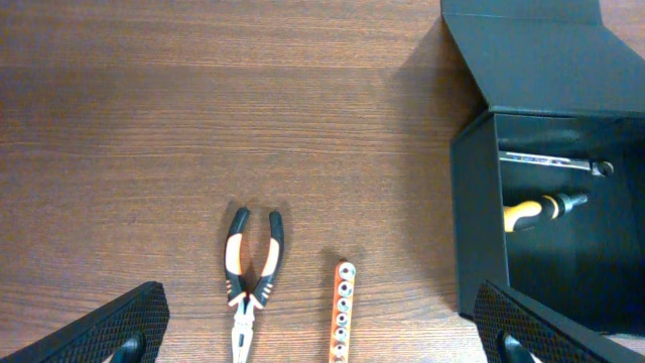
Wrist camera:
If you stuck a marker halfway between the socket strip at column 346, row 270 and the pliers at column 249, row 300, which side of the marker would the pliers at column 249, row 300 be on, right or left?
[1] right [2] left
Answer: [2]
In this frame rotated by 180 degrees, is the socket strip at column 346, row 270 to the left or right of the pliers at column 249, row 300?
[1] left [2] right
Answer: [1]
